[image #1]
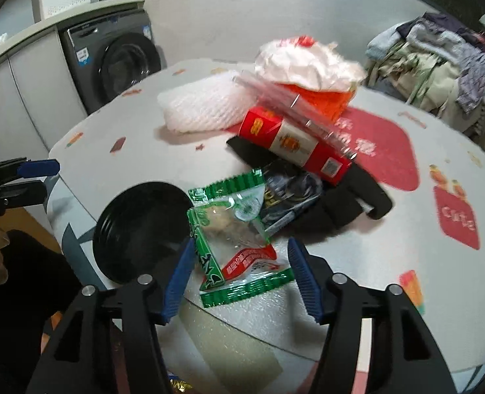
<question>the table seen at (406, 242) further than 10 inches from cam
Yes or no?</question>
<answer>No.</answer>
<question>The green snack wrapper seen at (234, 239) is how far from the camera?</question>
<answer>4.8 inches.</answer>
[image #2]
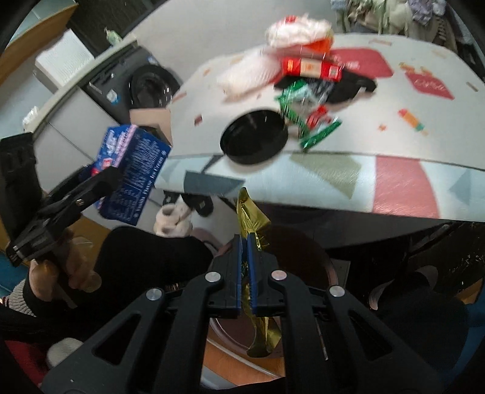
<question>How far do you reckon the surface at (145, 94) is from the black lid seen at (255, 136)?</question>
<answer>46.5 inches.</answer>
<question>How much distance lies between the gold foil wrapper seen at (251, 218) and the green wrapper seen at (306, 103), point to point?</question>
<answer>6.3 inches.</answer>
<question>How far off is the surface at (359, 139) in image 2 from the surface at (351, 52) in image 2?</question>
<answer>11.8 inches.</answer>
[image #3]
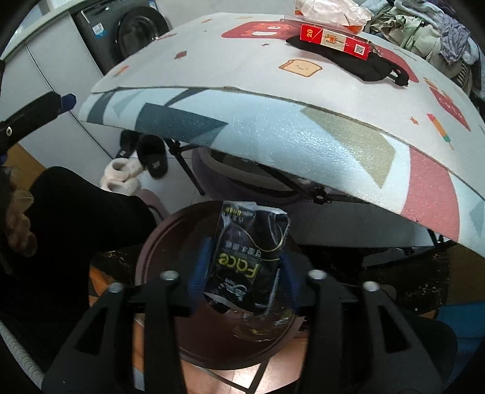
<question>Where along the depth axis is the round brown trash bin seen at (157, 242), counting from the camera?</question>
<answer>10.7 inches.</answer>
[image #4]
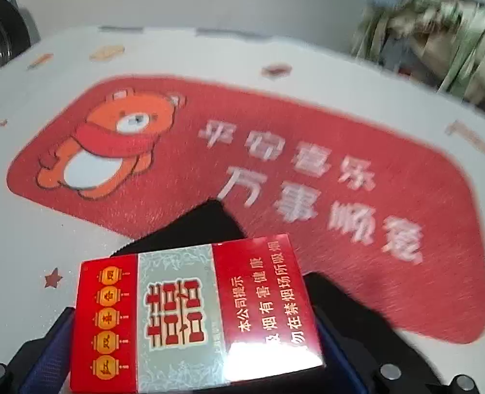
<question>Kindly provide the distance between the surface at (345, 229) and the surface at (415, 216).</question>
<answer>2.3 inches.</answer>
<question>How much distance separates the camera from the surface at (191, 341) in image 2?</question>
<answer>1.7 inches.</answer>
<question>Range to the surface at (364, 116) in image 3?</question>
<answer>4.9 inches.</answer>
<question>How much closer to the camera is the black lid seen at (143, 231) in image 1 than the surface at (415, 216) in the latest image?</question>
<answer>0.9 inches.</answer>
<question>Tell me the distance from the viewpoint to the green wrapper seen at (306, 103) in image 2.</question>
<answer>8.0 inches.</answer>
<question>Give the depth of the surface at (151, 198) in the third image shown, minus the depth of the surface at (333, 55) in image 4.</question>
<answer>12.5 inches.</answer>
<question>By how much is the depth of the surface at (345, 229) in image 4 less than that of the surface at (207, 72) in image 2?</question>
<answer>14.6 inches.</answer>
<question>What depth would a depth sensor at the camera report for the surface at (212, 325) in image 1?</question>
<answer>4.5 inches.</answer>
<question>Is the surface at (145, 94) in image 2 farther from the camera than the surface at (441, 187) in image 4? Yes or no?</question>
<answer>Yes.</answer>
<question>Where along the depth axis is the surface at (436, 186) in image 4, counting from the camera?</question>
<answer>7.9 inches.</answer>
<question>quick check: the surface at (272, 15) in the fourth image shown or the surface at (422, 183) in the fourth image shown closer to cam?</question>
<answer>The surface at (422, 183) in the fourth image shown.</answer>
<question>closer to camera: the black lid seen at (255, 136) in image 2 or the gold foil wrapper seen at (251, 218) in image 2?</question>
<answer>The gold foil wrapper.</answer>
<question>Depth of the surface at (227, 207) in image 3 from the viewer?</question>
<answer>4.6 inches.</answer>
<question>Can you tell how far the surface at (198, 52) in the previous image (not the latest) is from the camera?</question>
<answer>8.9 inches.</answer>
